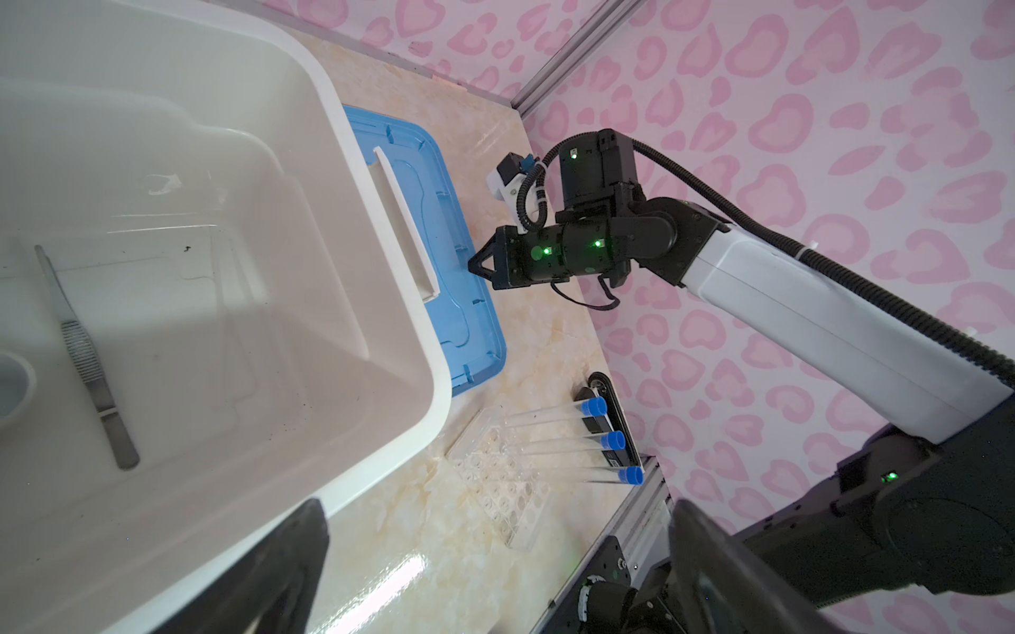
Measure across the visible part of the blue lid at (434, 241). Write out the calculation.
Actual span ≈ 33.8 cm
Edge pixels: (387, 117), (487, 379)
Span in pixels = √((487 − 387)² + (379 − 117)²) = 280 px
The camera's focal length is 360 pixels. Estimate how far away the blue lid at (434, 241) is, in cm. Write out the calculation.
Distance from the camera = focal length × actual span / span in pixels = 360 × 33.8 / 280 = 43.5 cm
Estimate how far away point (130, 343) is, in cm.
24.7
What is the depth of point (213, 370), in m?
0.27
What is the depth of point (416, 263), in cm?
22.0
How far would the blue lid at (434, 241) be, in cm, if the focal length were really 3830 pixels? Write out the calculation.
Distance from the camera = focal length × actual span / span in pixels = 3830 × 33.8 / 280 = 462.3 cm
